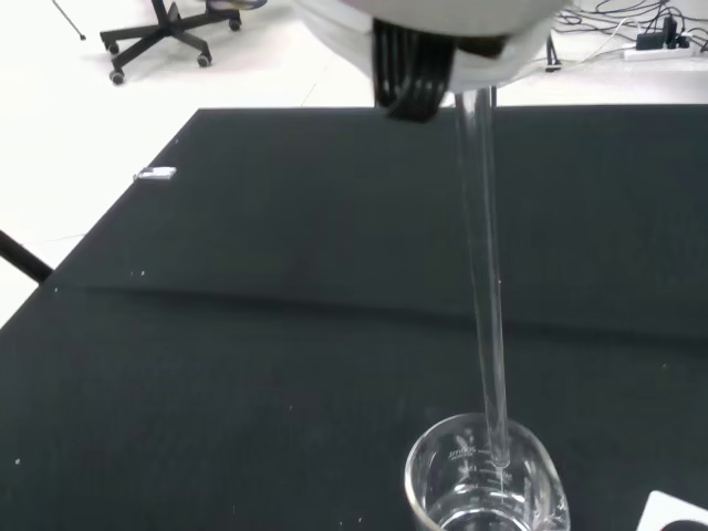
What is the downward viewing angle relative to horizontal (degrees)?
40

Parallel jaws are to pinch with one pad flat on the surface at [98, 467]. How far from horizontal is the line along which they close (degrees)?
90

